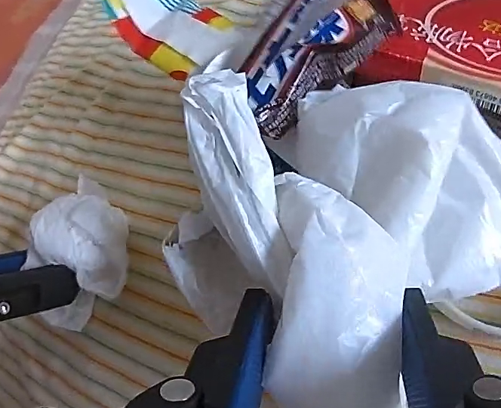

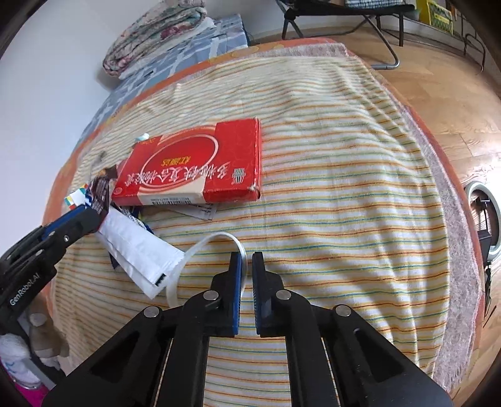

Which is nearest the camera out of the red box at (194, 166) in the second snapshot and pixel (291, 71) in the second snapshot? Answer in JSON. {"result": "red box at (194, 166) in the second snapshot"}
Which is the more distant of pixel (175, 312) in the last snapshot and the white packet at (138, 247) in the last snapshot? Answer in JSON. {"result": "white packet at (138, 247) in the last snapshot"}
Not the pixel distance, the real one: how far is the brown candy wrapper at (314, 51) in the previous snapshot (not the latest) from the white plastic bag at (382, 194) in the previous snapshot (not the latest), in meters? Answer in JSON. {"result_m": 0.063}
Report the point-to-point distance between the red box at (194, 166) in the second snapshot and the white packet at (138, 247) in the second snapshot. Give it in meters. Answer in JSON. {"result_m": 0.077}
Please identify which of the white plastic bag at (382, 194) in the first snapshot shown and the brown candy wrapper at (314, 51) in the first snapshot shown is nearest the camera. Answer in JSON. {"result": "white plastic bag"}
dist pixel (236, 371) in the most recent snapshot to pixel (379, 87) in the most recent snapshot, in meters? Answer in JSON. {"result_m": 0.319}
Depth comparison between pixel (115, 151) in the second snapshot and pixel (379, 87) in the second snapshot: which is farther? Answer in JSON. {"result": "pixel (115, 151) in the second snapshot"}
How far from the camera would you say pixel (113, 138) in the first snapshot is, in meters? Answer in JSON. {"result_m": 0.262}
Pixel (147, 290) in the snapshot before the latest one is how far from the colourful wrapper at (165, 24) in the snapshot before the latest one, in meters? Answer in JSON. {"result_m": 0.118}
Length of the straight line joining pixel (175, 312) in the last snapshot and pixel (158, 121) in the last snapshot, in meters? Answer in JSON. {"result_m": 0.273}
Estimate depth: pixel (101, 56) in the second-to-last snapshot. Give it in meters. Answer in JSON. {"result_m": 0.311}
